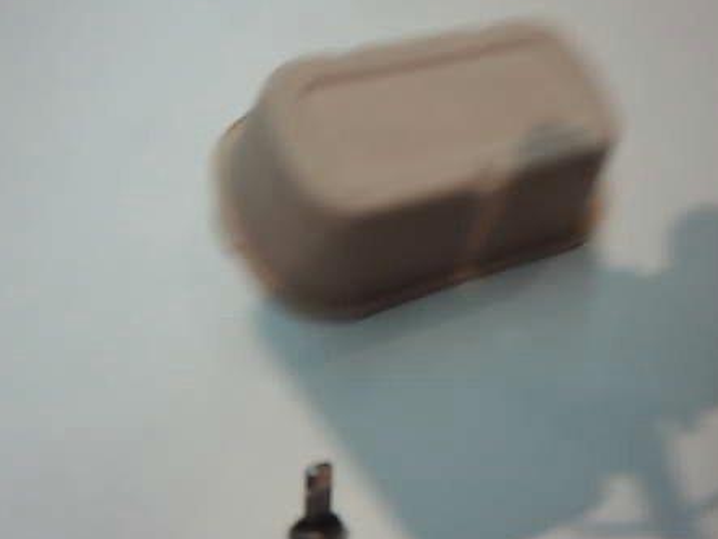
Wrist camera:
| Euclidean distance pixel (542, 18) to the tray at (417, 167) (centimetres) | 19 |
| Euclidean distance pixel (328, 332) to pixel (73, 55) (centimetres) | 18 |
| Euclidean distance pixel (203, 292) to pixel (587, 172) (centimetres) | 17 |
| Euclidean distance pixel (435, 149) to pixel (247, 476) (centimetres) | 15 |
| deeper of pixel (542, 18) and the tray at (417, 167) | pixel (542, 18) |
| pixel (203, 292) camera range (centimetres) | 31 |
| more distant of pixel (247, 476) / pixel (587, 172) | pixel (587, 172) |
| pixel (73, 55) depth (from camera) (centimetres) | 35 |
